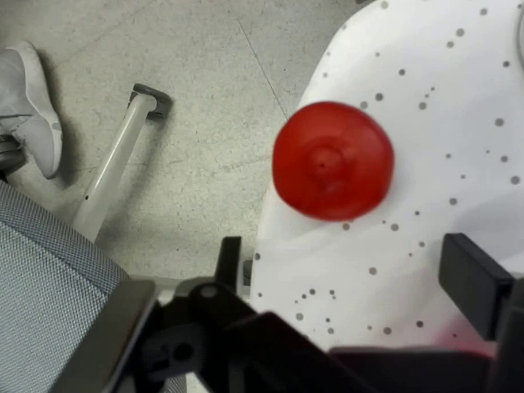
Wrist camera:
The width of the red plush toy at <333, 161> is 4.2 cm.
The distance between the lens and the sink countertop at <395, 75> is 16.2 cm.
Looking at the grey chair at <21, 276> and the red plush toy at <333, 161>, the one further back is the grey chair.
